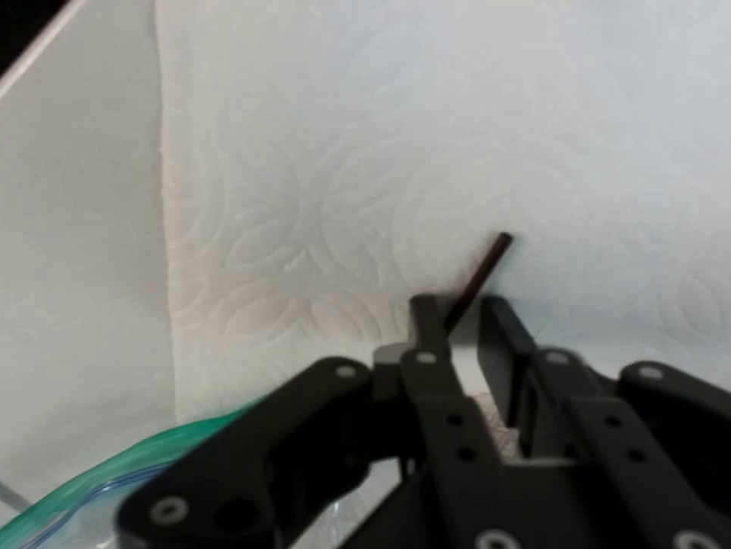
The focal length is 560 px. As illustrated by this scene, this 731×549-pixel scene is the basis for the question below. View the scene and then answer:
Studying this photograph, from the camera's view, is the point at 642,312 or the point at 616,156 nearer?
the point at 616,156

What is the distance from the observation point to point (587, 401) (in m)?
0.10

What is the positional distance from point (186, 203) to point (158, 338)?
55 mm

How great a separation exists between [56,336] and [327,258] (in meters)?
0.10

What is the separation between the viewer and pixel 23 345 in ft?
0.62

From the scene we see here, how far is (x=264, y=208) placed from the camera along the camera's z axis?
0.15 metres

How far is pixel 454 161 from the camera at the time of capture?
5.66 inches

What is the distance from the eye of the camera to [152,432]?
215mm

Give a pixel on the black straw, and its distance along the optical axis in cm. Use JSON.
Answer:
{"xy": [482, 274], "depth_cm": 16.3}

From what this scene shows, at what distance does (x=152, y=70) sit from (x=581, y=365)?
0.12 meters

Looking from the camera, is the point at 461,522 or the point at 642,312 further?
the point at 642,312

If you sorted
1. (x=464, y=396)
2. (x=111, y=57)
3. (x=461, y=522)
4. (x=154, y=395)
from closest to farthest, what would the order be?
(x=461, y=522) → (x=464, y=396) → (x=111, y=57) → (x=154, y=395)

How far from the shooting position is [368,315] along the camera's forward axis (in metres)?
0.17

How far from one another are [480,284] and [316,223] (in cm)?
5.1

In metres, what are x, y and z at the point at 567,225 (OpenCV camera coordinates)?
(0.055, -0.013, 0.153)

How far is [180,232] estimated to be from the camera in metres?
0.16

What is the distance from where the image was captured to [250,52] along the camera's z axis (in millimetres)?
131

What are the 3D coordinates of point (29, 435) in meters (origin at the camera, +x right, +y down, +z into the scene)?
(-0.133, 0.064, 0.219)
